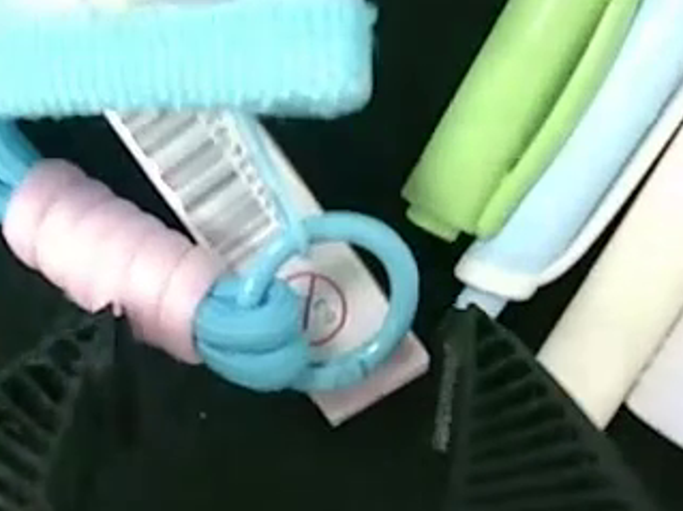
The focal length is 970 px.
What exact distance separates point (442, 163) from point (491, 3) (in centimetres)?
2.4

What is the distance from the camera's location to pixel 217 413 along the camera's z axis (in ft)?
0.480

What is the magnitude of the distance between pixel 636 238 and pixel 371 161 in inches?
1.42

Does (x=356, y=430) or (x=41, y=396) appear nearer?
(x=41, y=396)

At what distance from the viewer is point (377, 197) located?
5.53 inches

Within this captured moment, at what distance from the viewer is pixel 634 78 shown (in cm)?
12.8

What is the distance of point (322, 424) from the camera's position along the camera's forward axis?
0.146 meters

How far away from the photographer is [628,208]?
0.450 feet

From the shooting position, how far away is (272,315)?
0.125 m

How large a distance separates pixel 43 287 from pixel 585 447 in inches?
3.15

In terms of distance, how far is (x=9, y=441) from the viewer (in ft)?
0.334

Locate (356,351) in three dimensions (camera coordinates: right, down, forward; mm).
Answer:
(2, 13, 135)

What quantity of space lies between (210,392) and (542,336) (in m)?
0.048

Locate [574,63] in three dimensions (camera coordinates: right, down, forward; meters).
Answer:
(0.029, -0.025, 0.128)

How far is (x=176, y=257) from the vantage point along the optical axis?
12.6 cm

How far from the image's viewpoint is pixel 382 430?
0.147m

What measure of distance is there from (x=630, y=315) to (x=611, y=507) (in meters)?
0.041

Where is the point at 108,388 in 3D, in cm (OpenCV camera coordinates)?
(-2.9, 1.7, 11.8)

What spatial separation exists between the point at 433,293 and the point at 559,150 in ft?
0.089
